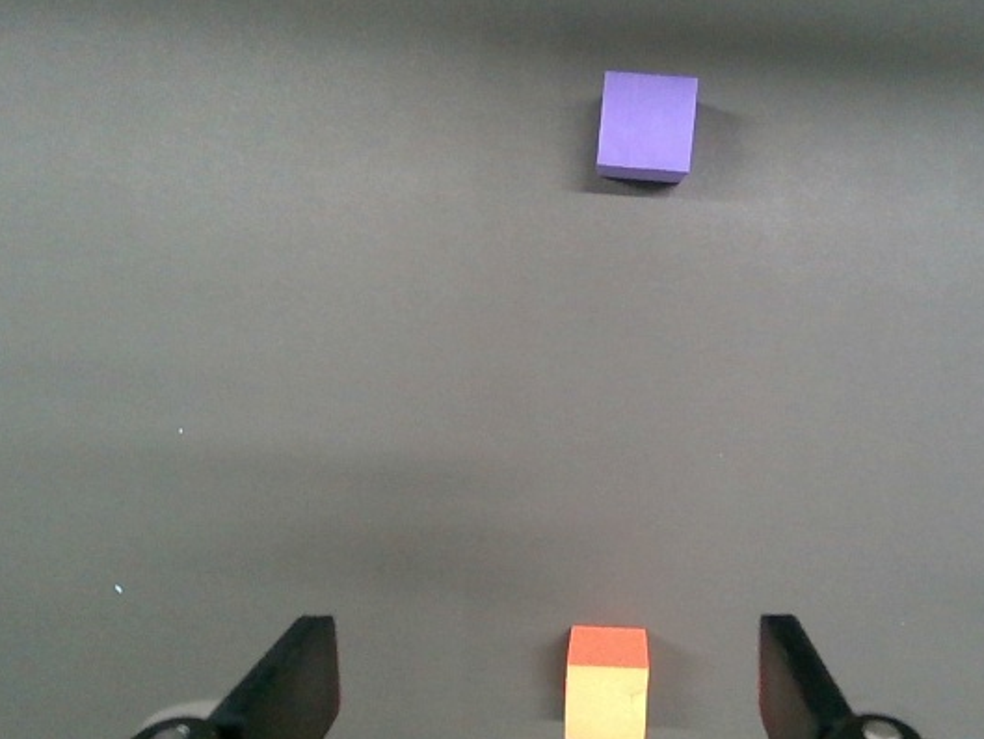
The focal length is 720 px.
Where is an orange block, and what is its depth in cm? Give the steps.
Pixel: (607, 685)
Edge pixels: (564, 683), (647, 687)
Apparent span = sqrt((647 - 564)^2 + (687 - 683)^2) = 83 px
Real span: about 6.2 cm
Distance from the camera = focal length * real span / apparent span = 720 * 6.2 / 83 = 53.8 cm
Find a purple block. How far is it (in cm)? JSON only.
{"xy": [650, 123], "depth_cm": 46.8}
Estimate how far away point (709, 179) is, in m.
0.53
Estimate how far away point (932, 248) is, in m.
0.53
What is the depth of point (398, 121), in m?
0.53
